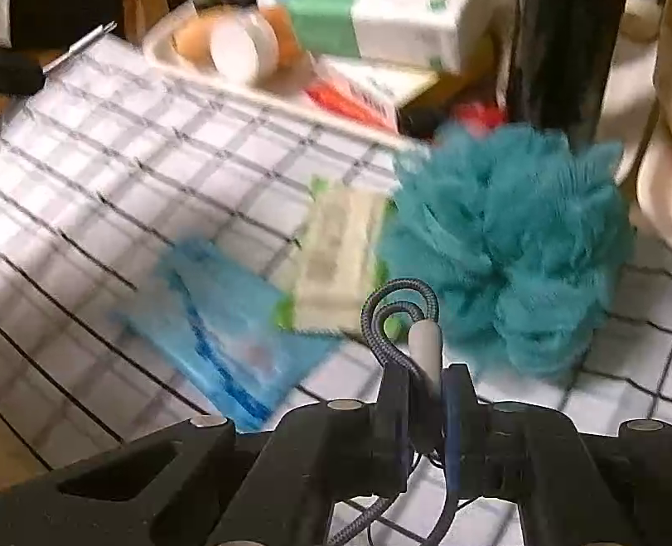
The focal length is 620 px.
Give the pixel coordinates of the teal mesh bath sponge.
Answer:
[509,236]

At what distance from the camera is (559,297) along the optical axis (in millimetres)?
265

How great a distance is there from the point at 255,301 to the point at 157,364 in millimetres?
68

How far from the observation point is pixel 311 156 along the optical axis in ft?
1.416

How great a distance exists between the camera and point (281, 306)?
0.337m

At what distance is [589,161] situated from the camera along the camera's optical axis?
27.3 cm

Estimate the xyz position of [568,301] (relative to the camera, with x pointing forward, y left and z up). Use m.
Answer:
(0.264, -0.103, -0.013)

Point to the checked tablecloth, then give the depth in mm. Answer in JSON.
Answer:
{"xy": [103, 153], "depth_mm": 461}

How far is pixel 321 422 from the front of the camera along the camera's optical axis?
3.72 inches

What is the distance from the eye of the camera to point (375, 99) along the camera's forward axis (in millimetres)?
422

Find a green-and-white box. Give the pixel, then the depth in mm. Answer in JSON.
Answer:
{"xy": [393, 0], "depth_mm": 388}

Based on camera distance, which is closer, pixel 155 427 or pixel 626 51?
pixel 155 427

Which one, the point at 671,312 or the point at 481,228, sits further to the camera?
the point at 671,312

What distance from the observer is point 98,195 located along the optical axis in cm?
43.4

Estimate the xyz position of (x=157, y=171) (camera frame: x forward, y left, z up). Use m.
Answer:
(0.441, 0.132, 0.073)

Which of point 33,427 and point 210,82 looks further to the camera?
point 210,82

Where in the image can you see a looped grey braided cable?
(389,319)

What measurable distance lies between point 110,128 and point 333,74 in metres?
0.189

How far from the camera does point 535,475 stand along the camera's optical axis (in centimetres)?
7.5

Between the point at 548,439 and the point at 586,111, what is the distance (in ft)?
1.053
